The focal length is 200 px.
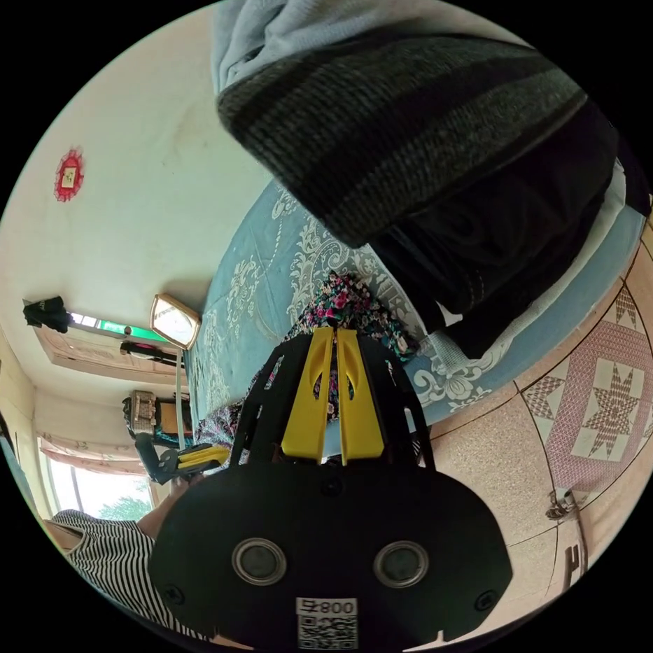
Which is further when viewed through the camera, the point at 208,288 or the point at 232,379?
the point at 208,288

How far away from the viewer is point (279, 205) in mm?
682

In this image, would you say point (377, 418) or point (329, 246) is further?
point (329, 246)

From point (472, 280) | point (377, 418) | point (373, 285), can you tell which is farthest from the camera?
point (373, 285)

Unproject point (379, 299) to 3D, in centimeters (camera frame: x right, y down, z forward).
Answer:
(8.1, -4.2, 29.3)

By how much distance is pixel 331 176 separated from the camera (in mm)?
45

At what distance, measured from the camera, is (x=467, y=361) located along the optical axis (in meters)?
0.165

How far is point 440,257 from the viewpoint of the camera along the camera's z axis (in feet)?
0.365

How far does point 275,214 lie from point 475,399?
0.822 metres

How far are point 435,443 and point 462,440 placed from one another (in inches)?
4.91

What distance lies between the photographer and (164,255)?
0.977 m

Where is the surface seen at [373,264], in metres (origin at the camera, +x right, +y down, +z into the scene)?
(0.077, -0.104, 0.314)

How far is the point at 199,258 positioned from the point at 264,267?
2.691 ft

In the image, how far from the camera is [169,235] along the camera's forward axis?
35.53 inches

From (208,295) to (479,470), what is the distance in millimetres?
1874

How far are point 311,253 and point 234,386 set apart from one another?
1.797 ft

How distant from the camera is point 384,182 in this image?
47mm

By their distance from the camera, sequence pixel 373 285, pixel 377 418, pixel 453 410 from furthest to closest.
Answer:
pixel 373 285 > pixel 453 410 > pixel 377 418

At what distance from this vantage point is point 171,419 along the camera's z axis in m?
2.427

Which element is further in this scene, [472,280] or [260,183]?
[260,183]

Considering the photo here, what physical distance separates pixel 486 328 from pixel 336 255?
311 mm

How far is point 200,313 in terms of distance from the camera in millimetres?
1389

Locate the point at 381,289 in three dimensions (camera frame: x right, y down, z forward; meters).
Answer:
(0.085, -0.058, 0.293)
